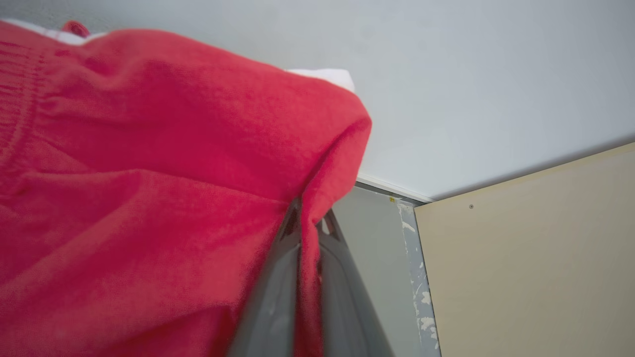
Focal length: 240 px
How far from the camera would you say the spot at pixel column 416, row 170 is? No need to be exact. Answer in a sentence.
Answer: From the lens, the spot at pixel column 416, row 170 is about 59 cm away.
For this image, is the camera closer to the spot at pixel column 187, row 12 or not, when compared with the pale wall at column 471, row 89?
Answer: Yep
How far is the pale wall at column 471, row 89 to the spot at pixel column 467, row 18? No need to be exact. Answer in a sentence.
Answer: The straight-line distance between the pale wall at column 471, row 89 and the spot at pixel column 467, row 18 is 12 cm.
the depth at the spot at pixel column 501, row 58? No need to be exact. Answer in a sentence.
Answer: The scene depth at the spot at pixel column 501, row 58 is 34 cm.
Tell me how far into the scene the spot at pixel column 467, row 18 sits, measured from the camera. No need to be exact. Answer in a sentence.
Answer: From the lens, the spot at pixel column 467, row 18 is about 29 cm away.
